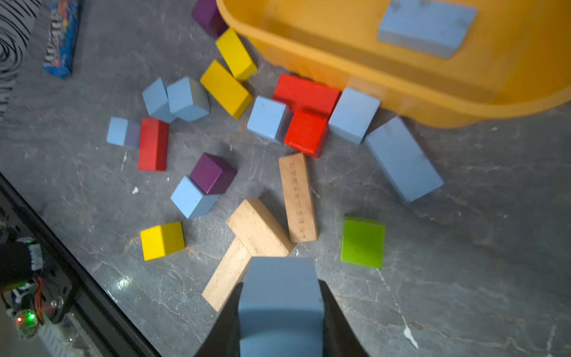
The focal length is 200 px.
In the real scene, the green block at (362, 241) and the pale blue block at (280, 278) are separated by 9 centimeters, point to point.
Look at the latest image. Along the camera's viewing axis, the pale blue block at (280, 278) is 8 centimeters out.
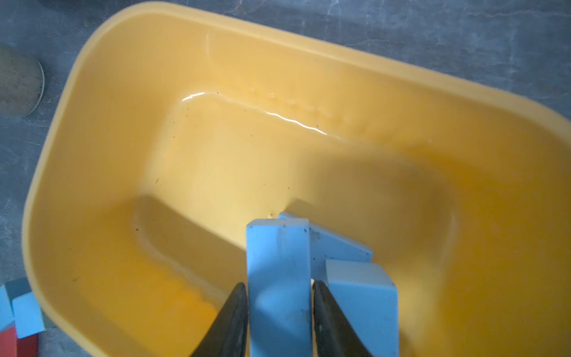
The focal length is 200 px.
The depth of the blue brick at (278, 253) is 9 centimeters.
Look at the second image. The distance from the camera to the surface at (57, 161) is 11 centimeters.
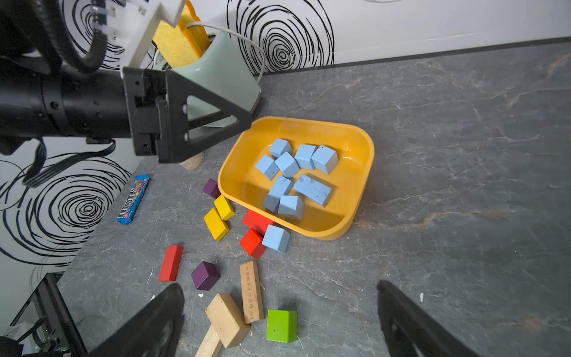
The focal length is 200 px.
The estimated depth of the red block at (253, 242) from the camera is 31 centimeters.
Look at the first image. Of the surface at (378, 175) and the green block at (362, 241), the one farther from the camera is the surface at (378, 175).
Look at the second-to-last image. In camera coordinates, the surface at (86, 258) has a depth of 13 centimeters.
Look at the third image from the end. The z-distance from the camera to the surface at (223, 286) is 20 centimeters.
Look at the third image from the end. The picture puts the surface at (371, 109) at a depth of 15 centimeters.
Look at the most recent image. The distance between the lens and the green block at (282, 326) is 24 centimeters.
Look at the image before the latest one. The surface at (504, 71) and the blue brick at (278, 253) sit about 17 centimeters from each other.
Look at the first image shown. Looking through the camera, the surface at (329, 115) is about 18 centimeters away.
